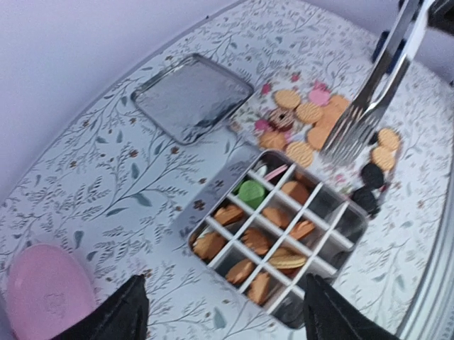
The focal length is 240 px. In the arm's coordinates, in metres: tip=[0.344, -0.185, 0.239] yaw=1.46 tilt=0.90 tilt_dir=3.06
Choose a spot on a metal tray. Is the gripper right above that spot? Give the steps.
Metal tray: at (193, 95)
Where the gripper would land: (232, 280)
Gap right in the image ~ -0.071 m
Gap up in the image ~ 0.326 m
Image right, in the arm's axes = (cos(yaw), sin(yaw)) = (cos(1.46), sin(1.46)) = (0.111, 0.994)
Image up, in the arm's axes = (-sin(yaw), cos(yaw)) = (-0.994, 0.111)
Move = gap right * image right + gap up * image up = -0.071 * (0.111, 0.994) + 0.326 * (-0.994, 0.111) = (-0.332, -0.034) m
New position = tip + move = (0.344, -0.185) + (-0.332, -0.034) = (0.012, -0.219) m
Distance to move = sqrt((-0.332)**2 + (-0.034)**2) = 0.334 m
Lined up (within 0.02 m)? 0.334 >= 0.02, so no
